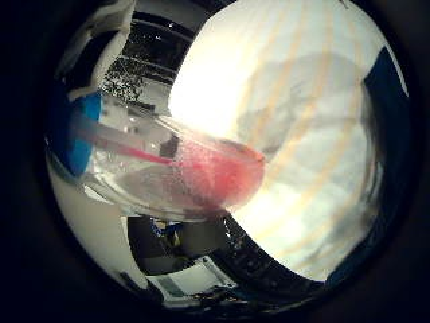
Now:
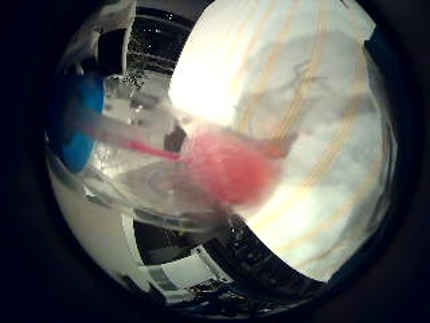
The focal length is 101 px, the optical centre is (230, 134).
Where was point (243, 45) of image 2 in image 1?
[245, 62]
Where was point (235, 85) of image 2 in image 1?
[239, 102]
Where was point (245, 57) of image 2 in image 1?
[247, 75]
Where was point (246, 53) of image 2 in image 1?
[248, 71]
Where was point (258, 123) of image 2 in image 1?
[261, 139]
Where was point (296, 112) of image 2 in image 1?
[294, 130]
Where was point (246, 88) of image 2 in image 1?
[249, 106]
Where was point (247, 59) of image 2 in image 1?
[250, 78]
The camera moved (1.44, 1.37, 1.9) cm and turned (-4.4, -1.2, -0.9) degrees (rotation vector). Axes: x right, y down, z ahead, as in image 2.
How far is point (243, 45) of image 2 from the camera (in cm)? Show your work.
Match in image 1: (245, 62)
Lens distortion: too large to triangulate
Estimated depth ≈ 18.9 cm
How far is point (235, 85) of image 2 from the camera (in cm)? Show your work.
Match in image 1: (239, 102)
Lens distortion: small
Without the rotation = (239, 102) rotated by (4.4, 1.2, 0.9) degrees = (242, 93)
Parallax in y = 93 − 85 = 8 px, too small to triangulate
Estimated depth ≈ 20.0 cm
